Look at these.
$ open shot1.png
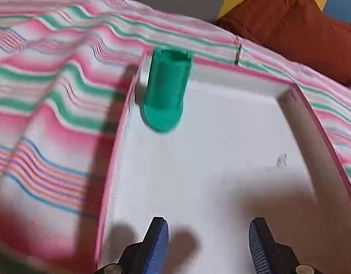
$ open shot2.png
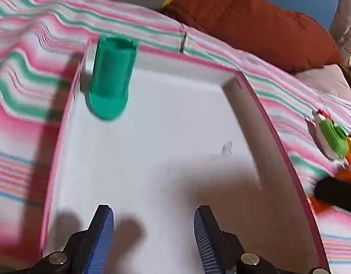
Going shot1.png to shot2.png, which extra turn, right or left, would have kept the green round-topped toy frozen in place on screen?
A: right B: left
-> B
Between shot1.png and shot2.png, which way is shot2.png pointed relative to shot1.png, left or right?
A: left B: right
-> B
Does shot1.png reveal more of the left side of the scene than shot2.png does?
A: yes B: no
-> A
